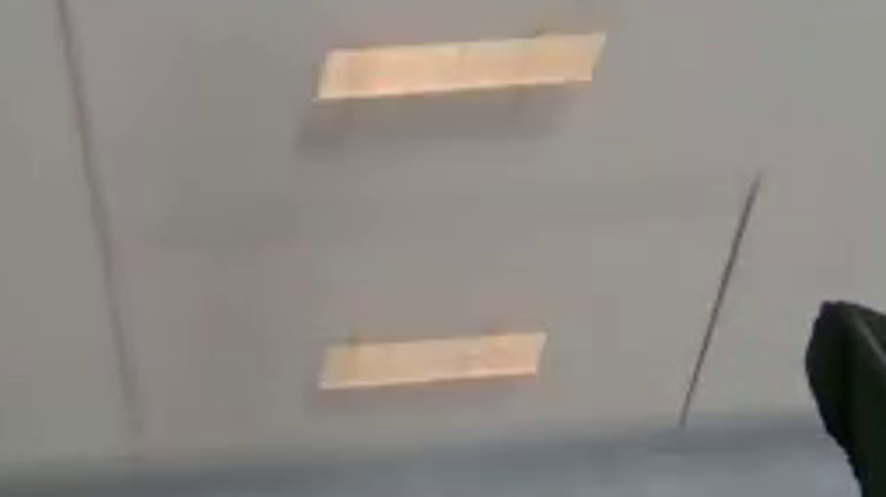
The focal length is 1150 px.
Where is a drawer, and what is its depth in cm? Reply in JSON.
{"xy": [597, 281], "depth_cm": 80.2}
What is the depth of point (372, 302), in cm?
78.9
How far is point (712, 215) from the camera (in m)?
0.773
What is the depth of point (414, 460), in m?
0.959
